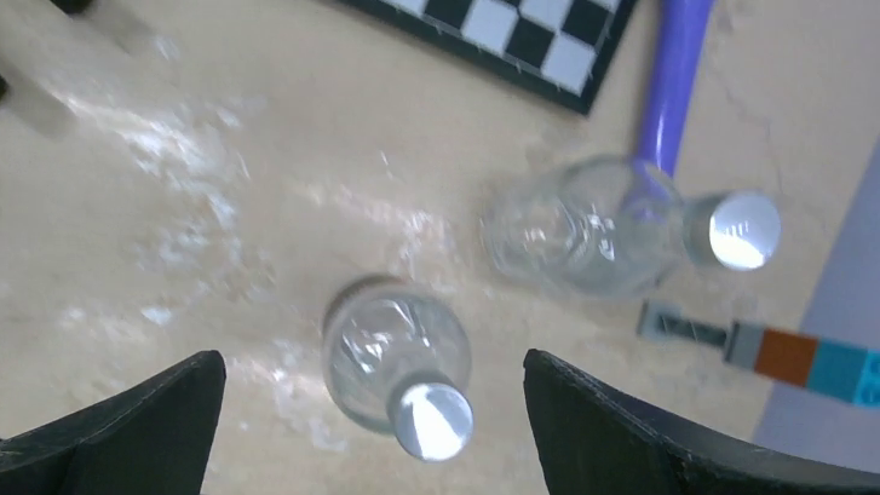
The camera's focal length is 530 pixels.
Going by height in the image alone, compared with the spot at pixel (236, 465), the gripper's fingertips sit higher.
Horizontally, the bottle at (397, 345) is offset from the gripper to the right.
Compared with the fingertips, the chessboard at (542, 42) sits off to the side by 14 cm right.
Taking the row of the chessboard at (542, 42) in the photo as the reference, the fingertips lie below it.
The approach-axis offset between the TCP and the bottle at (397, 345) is 10 cm.
